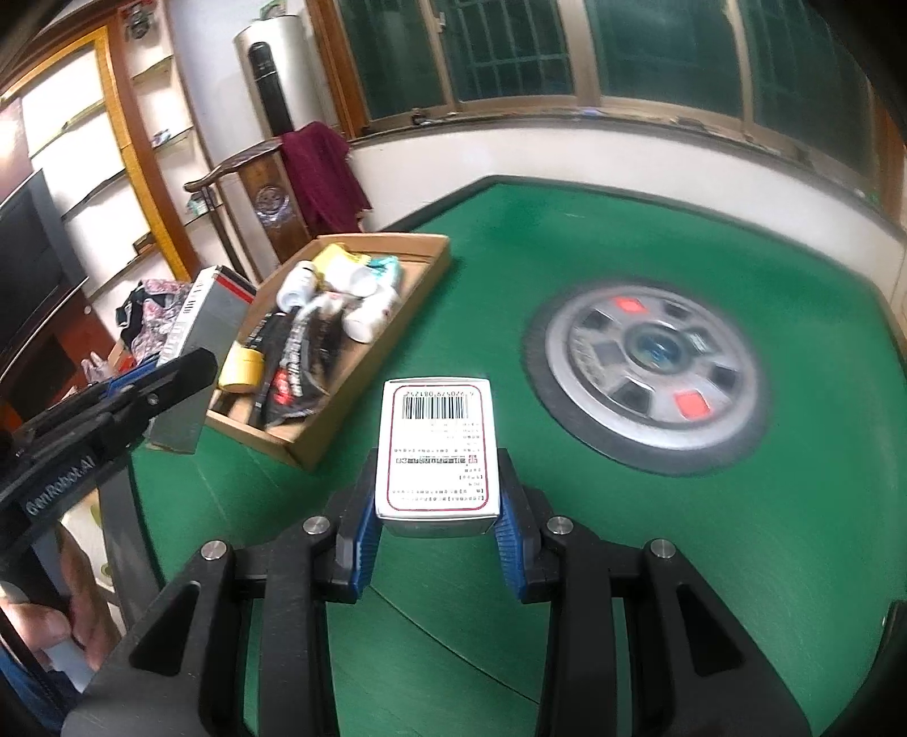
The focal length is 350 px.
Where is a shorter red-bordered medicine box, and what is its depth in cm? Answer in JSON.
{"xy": [437, 448], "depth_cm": 9.9}
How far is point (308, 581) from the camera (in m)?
0.058
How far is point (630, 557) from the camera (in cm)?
6.8
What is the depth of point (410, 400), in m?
0.108
